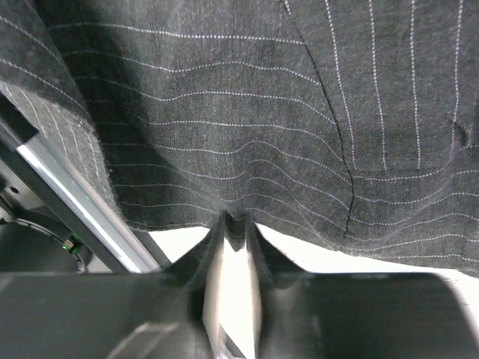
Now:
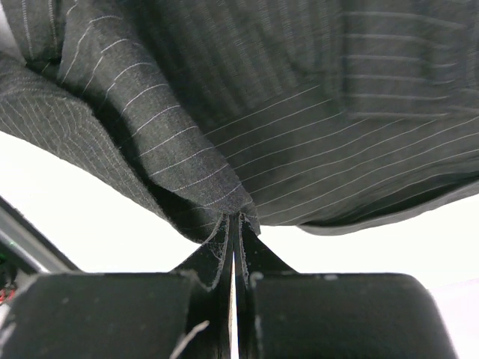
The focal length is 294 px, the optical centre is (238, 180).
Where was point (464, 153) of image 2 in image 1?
out of view
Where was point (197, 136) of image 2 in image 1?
moved
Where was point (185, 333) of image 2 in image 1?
on the gripper
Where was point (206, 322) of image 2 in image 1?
on the gripper
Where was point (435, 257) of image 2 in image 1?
out of view
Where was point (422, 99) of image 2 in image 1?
out of view
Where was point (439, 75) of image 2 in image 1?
out of view
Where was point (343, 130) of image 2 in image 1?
out of view
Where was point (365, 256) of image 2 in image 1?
out of view
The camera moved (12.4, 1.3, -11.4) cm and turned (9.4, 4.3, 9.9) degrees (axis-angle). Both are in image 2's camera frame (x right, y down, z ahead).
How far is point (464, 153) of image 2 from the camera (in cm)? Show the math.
In image 1: out of view, so can't triangulate
Depth ≈ 20.5 cm
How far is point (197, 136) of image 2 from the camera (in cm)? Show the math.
In image 1: it moved, so can't triangulate
Depth ≈ 14.5 cm
